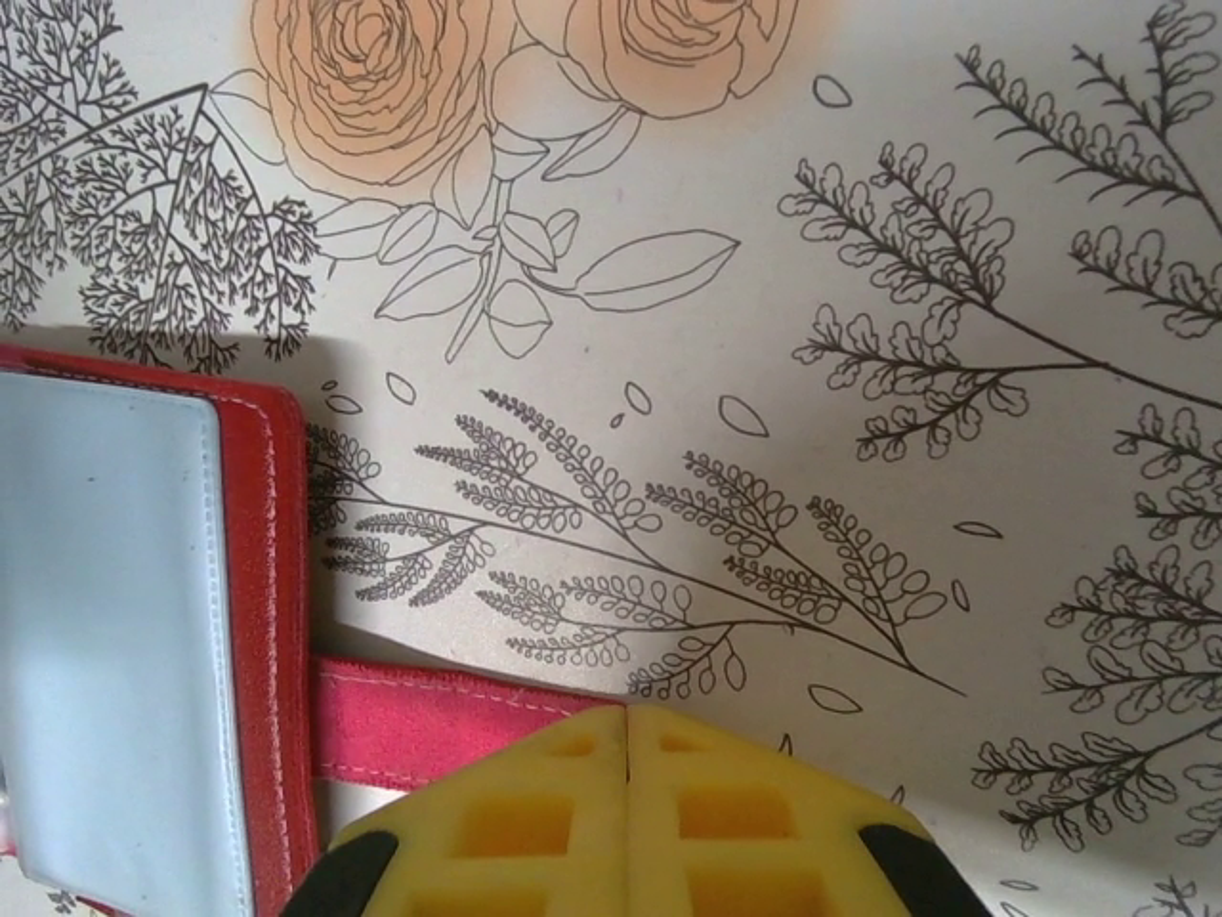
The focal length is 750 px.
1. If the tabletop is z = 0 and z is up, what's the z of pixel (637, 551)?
0.0cm
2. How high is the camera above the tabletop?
8.9cm
